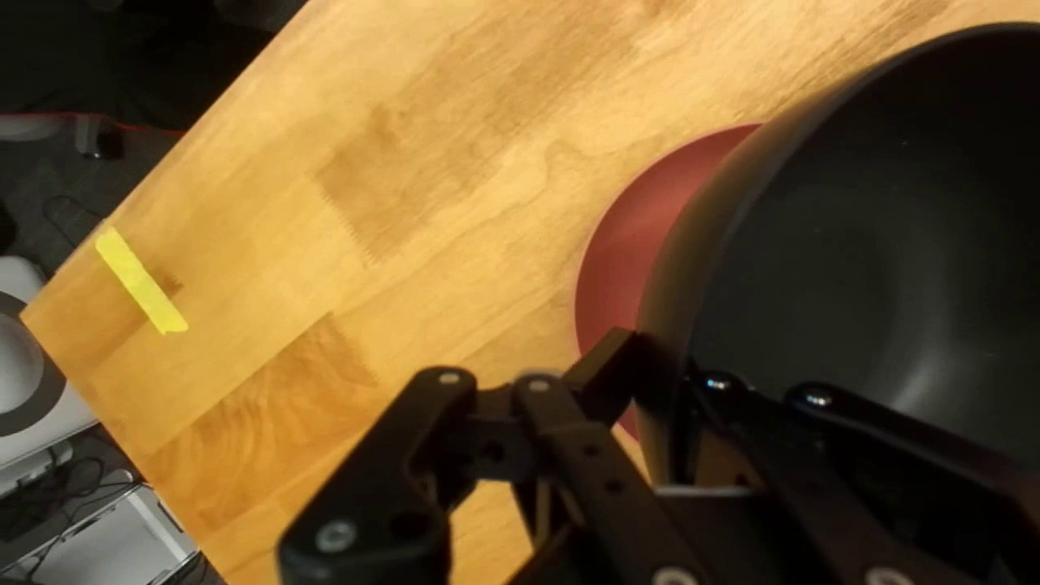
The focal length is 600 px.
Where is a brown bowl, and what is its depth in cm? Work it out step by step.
Pixel: (621, 261)
Endpoints: (576, 340), (702, 137)
Size in the image = sqrt((702 - 576)^2 + (340 - 137)^2) = 239 px
Real size ≈ 11.0 cm
Depth = focal length * real size / size in the image = 600 * 11.0 / 239 = 27.6 cm
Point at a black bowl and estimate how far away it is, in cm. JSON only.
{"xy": [844, 244], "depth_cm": 18.4}
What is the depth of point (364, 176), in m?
0.370
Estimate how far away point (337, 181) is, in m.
0.376
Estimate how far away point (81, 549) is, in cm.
149.1
